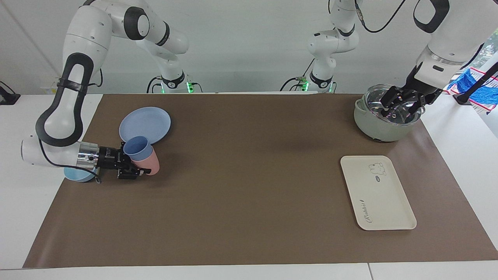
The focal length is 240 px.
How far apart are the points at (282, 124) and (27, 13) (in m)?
1.706
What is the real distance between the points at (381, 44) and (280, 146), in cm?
130.2
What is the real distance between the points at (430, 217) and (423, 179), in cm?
16.3
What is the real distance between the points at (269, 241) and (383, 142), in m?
0.677
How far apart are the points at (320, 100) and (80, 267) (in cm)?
119.0
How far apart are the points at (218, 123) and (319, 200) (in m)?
0.562
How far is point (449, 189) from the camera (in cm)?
96.2
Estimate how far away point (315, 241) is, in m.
0.832
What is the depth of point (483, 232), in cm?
86.3
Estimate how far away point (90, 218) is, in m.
0.861
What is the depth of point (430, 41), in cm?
54.1
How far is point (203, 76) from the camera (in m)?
1.922
